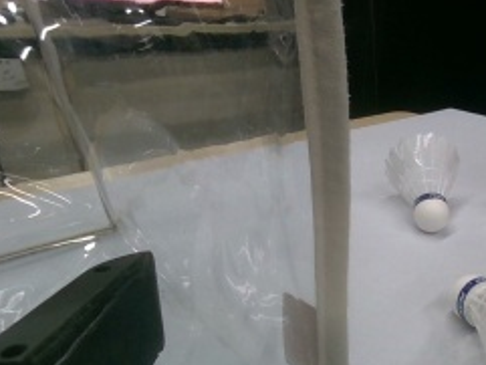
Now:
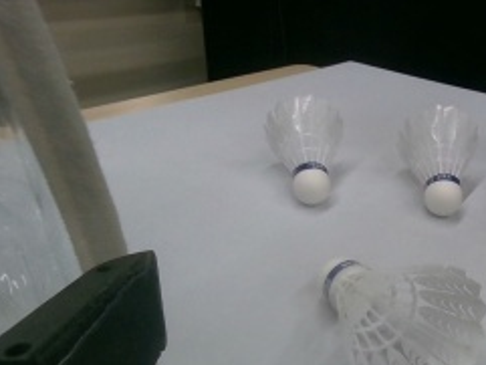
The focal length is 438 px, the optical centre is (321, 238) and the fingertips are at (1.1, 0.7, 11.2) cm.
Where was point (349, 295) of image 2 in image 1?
out of view
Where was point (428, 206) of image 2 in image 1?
out of view
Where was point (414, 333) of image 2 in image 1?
out of view
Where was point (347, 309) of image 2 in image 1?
[483, 320]
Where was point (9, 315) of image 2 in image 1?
[186, 305]
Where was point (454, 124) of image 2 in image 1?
out of view
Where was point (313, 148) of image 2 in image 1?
[434, 180]
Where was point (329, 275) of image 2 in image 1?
[463, 289]
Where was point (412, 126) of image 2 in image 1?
out of view
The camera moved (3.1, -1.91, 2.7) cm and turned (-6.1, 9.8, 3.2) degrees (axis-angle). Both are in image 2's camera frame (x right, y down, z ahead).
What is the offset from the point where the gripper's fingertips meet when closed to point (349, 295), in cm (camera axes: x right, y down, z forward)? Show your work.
In image 1: out of view, so can't triangulate
Depth by eye ≈ 19.8 cm
Right of the camera = (x - centre x) * depth / focal length = (349 - 321) * 19.8 / 438 = 1.3 cm
Down from the camera = (y - centre y) * depth / focal length = (295 - 238) * 19.8 / 438 = 2.6 cm
Offset = (right, down, depth) - fingertips = (1.3, 2.6, 19.8) - (1.1, 0.7, 11.2) = (0.2, 1.9, 8.6) cm
Between the fingers? no
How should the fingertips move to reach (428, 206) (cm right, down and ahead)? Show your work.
In image 1: out of view, so can't triangulate
Depth by eye ≈ 30.3 cm
Right of the camera = (x - centre x) * depth / focal length = (428 - 321) * 30.3 / 438 = 7.4 cm
Down from the camera = (y - centre y) * depth / focal length = (206 - 238) * 30.3 / 438 = -2.2 cm
Offset = (right, down, depth) - fingertips = (7.4, -2.2, 30.3) - (1.1, 0.7, 11.2) = (6.3, -2.9, 19.1) cm
Between the fingers? no
